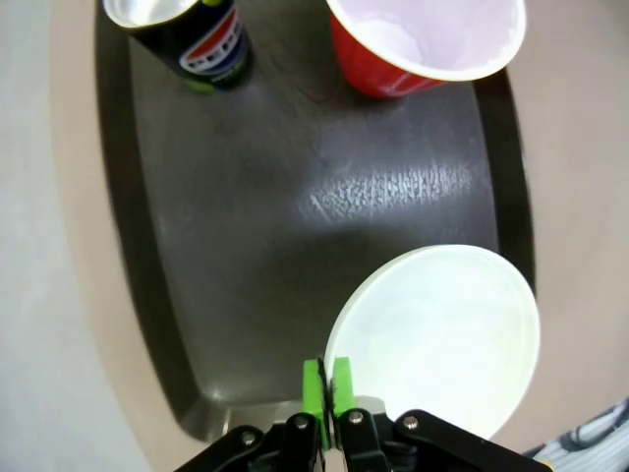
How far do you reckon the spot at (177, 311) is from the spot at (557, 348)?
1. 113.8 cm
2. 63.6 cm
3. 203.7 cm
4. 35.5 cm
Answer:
4
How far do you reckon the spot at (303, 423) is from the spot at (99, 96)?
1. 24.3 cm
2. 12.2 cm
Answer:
1
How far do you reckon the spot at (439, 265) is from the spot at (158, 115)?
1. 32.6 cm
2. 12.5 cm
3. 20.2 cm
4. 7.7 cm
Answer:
3
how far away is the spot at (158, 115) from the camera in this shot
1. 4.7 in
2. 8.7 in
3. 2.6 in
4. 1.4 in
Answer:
2
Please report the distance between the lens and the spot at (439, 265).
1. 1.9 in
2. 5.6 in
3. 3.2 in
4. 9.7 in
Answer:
2
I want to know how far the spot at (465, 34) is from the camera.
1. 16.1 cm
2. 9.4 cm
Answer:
1
